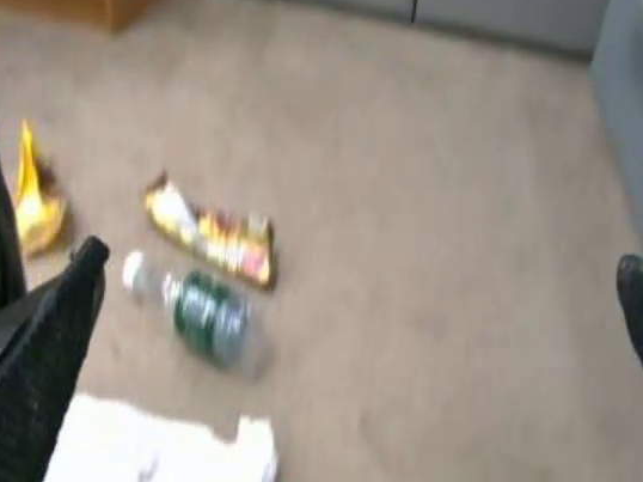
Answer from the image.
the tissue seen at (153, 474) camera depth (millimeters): 509
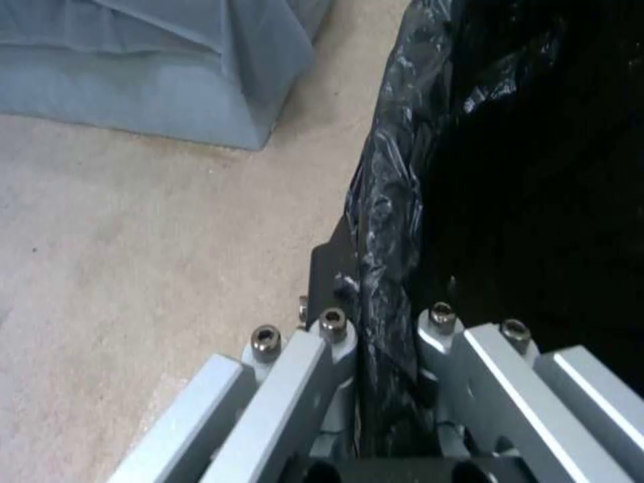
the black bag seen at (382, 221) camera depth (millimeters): 112
